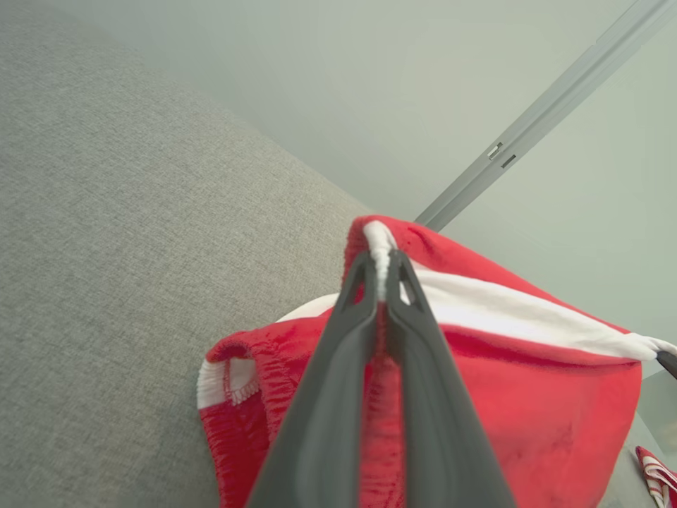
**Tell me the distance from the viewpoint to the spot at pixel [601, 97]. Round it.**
Depth: 57 cm.

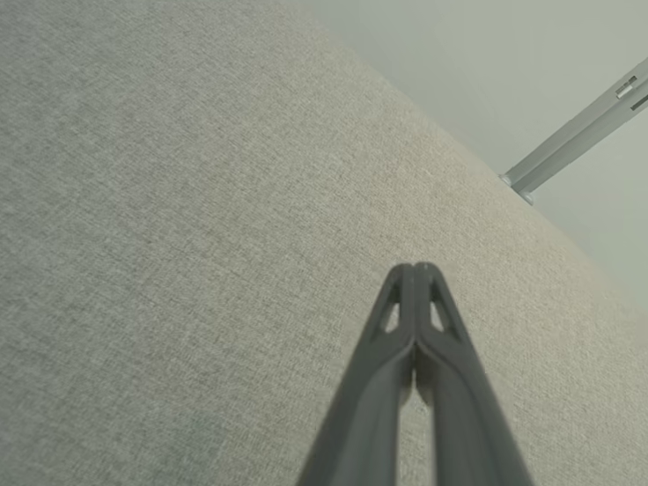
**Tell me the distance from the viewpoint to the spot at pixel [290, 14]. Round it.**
Depth: 34 cm.

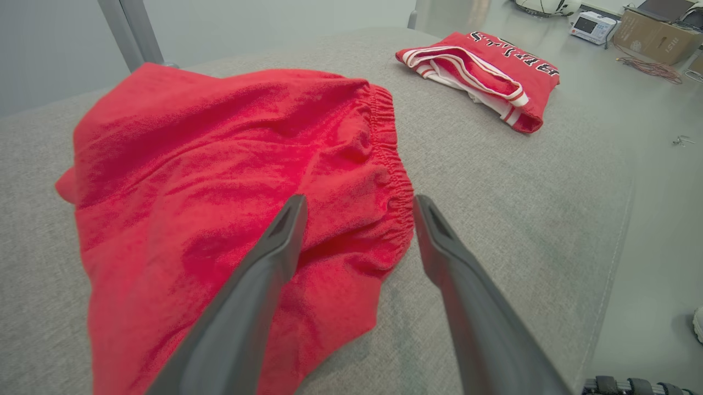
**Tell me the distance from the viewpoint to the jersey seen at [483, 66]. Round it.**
Depth: 32 cm.

